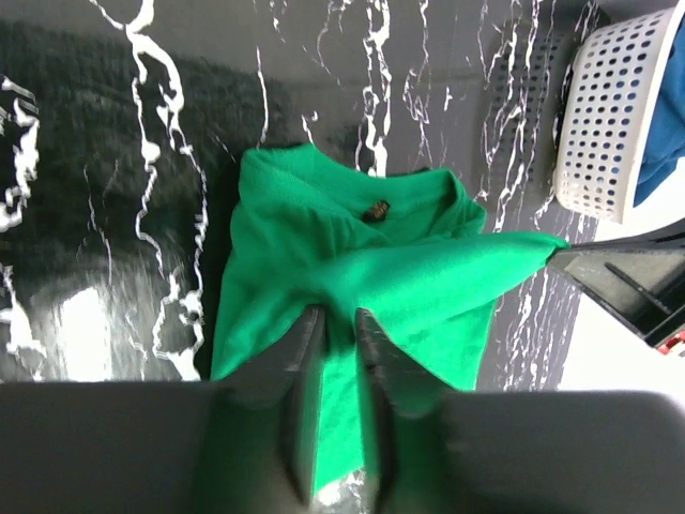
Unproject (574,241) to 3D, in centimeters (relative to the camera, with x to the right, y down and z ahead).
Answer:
(33.8, -2.9, 60.8)

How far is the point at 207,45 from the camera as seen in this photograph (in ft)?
0.553

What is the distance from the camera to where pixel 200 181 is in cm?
18.1

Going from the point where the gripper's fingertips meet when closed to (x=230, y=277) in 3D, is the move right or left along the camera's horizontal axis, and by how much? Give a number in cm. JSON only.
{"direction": "left", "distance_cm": 5.0}

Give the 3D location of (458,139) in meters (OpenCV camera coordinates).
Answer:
(0.088, -0.093, 0.320)

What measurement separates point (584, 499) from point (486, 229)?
0.383m

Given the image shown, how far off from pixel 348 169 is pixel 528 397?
0.211 meters

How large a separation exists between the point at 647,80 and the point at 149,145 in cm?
43.1

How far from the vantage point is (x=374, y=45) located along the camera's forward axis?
0.234m

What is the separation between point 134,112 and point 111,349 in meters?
0.095

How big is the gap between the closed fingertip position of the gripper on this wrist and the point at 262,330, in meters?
0.041

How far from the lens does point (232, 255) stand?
7.57 inches

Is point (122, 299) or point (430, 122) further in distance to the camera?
point (430, 122)

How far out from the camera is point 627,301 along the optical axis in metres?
0.283

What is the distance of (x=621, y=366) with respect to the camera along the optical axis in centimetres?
73.7

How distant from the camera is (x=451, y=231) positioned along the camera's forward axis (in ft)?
1.009

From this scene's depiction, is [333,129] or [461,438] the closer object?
[461,438]

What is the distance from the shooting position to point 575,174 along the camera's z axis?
451mm

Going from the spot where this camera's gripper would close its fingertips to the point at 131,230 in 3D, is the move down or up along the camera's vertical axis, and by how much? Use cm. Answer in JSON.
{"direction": "up", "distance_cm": 3.1}

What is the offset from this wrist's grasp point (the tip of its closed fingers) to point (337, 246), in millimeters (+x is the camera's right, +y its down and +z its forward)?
(-1, -27, 71)

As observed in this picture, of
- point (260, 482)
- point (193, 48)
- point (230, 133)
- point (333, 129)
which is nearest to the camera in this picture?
point (260, 482)

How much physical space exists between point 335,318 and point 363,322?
28 millimetres

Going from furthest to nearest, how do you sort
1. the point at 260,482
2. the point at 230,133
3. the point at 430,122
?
1. the point at 430,122
2. the point at 230,133
3. the point at 260,482

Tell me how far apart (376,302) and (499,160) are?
27.1cm

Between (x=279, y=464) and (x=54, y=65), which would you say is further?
(x=54, y=65)

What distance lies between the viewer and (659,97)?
0.407 m

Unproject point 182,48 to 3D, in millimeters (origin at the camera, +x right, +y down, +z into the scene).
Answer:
(-63, -83, 162)
